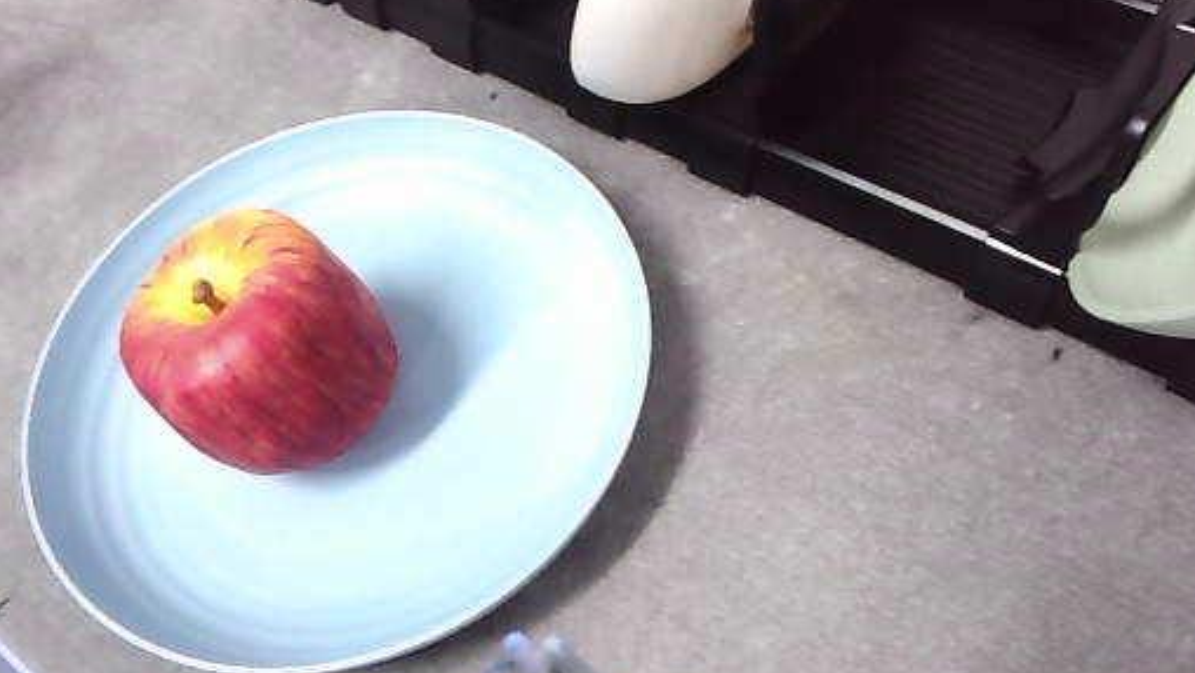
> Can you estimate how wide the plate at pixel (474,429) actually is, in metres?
0.197 m
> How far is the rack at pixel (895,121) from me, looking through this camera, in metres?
0.347 m
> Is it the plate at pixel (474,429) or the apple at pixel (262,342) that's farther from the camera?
the plate
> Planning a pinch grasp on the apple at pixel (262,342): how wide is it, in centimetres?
7.5 cm
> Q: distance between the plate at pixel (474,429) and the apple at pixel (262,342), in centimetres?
7.4 cm
